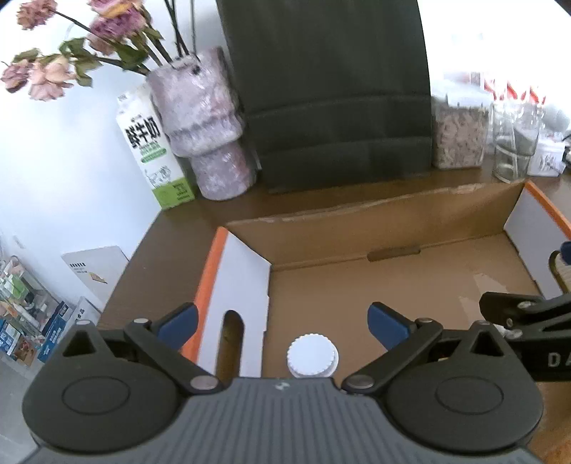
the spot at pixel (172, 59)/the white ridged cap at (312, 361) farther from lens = spot at pixel (172, 59)
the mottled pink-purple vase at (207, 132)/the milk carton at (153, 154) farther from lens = milk carton
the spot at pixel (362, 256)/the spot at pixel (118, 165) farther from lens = spot at pixel (118, 165)
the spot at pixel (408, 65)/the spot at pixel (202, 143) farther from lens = spot at pixel (202, 143)
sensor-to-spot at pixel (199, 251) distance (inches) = 13.8
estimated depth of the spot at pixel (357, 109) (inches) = 12.3
